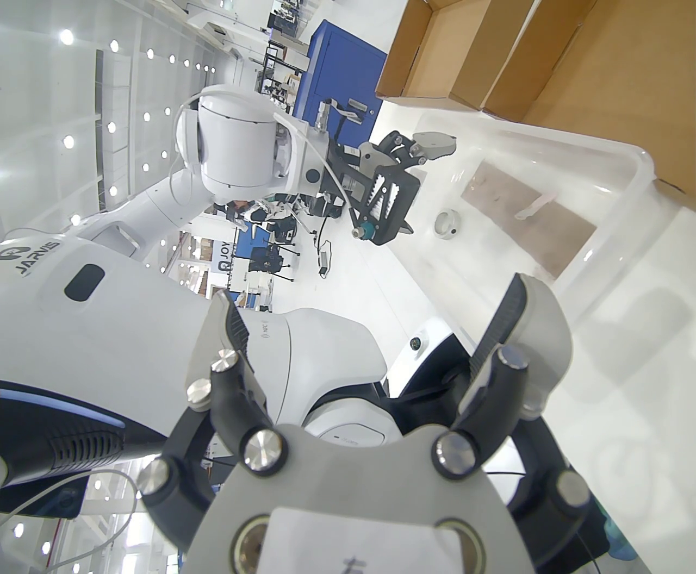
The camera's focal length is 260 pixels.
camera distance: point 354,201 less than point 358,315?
yes

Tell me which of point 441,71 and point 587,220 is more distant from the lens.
Point 441,71.

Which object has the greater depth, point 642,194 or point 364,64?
Point 364,64.

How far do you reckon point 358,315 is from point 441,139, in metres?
That's roughly 1.765 m.

